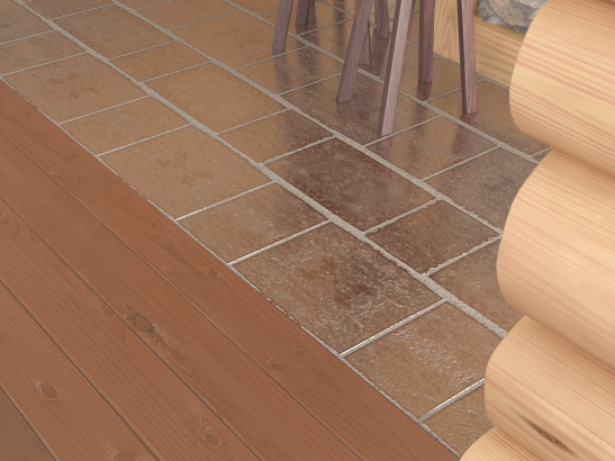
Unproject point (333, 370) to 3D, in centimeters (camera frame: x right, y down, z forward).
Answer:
(7, 37, 267)

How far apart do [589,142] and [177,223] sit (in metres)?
1.74

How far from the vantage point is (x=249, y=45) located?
14.4 feet

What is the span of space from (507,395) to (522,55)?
0.75m

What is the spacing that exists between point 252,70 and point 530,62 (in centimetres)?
250

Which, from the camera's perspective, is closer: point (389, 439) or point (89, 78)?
point (389, 439)

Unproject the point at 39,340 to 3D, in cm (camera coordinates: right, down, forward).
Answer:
(-73, 30, 274)

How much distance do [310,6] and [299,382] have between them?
8.61 feet

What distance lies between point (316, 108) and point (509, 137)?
75cm

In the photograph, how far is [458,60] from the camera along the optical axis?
4.29m

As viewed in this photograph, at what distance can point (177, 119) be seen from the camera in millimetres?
3803

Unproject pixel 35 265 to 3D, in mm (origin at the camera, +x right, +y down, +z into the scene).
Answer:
(-825, 107, 3012)

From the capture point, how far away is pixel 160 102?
3915 millimetres

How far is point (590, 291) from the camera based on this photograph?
1826 mm

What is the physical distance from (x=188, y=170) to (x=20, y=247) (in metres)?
0.68

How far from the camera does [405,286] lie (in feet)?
9.79

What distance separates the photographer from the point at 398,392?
261cm

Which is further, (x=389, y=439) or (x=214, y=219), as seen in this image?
(x=214, y=219)

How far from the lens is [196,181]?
11.3 feet

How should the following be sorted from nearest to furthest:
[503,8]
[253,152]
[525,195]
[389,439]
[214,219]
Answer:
[525,195]
[389,439]
[214,219]
[253,152]
[503,8]

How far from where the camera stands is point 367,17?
3764 mm

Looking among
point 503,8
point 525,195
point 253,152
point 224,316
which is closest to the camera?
point 525,195
